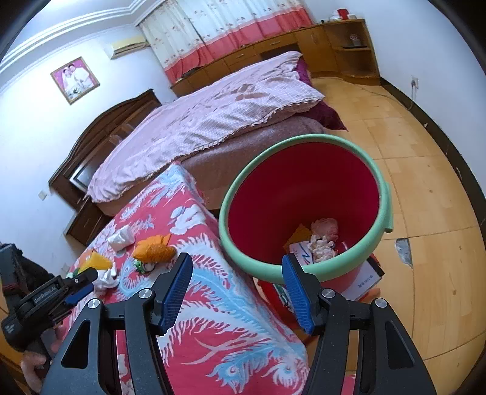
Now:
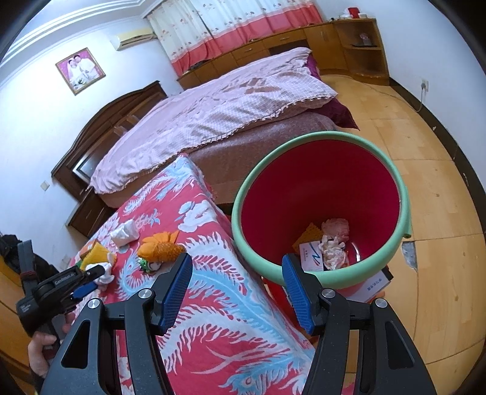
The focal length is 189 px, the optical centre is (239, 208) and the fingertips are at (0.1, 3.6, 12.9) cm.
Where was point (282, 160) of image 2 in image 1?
[269, 164]
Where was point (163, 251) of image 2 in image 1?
[155, 251]
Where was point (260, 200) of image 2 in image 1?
[248, 202]
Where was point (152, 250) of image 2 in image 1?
[146, 251]
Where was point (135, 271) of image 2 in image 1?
[132, 273]
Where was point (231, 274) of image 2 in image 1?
[217, 270]
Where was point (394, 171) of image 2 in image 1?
[374, 168]
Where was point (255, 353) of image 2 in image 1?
[238, 342]
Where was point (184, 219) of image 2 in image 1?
[176, 222]
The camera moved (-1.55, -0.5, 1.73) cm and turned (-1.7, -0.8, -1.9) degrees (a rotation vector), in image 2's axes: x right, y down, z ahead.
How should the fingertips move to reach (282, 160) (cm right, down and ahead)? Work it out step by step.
In image 1: (269, 164)
Lens distortion: small
With the camera's turn undone = (269, 164) rotated by (1.7, 0.8, 1.9) degrees = (273, 159)
Disparity in x = 273 - 282 = -9 px, too small to triangulate
Depth ≈ 31.1 cm
Right of the camera ≈ 7.5 cm
Down from the camera ≈ -8.2 cm
From the fingertips = (right, down, depth) - fingertips = (7.5, -8.2, 31.1) - (0.1, 3.6, 12.9) = (7.4, -11.8, 18.2) cm
Between the fingers? no
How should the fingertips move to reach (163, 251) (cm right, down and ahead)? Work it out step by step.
In image 1: (155, 251)
Lens distortion: small
With the camera's turn undone = (155, 251) rotated by (1.7, 0.8, 1.9) degrees = (157, 242)
Disparity in y = 242 - 251 = -9 px, too small to triangulate
Depth ≈ 20.5 cm
Right of the camera ≈ -8.9 cm
Down from the camera ≈ 5.0 cm
From the fingertips = (right, down, depth) - fingertips = (-8.9, 5.0, 20.5) - (0.1, 3.6, 12.9) = (-9.0, 1.4, 7.6) cm
Between the fingers? no
